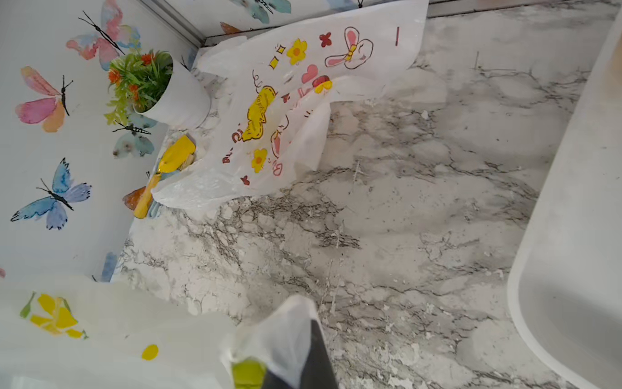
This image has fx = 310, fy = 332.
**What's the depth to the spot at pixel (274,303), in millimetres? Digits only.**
453

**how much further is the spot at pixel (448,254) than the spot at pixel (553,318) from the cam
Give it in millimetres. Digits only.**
54

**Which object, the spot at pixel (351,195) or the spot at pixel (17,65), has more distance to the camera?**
spot at pixel (17,65)

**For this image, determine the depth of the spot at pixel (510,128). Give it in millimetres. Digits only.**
360

